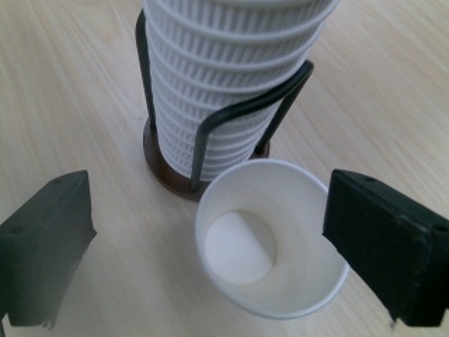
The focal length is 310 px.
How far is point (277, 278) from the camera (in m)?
0.224
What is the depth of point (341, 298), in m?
0.229
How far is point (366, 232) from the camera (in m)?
0.080
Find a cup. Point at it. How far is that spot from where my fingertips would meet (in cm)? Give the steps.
Where the fingertips would meet: pixel (204, 185), depth ~ 11.2 cm
Cup: pixel (277, 268), depth ~ 23.3 cm
Ahead = object depth - fingertip depth = 23.3 - 11.2 = 12.1 cm
Right of the fingertips ~ 6.5 cm
Down from the fingertips ~ 7.1 cm
Total distance = sqrt(ahead**2 + right**2 + down**2) = sqrt(12.1**2 + 6.5**2 + 7.1**2) = 15.5 cm
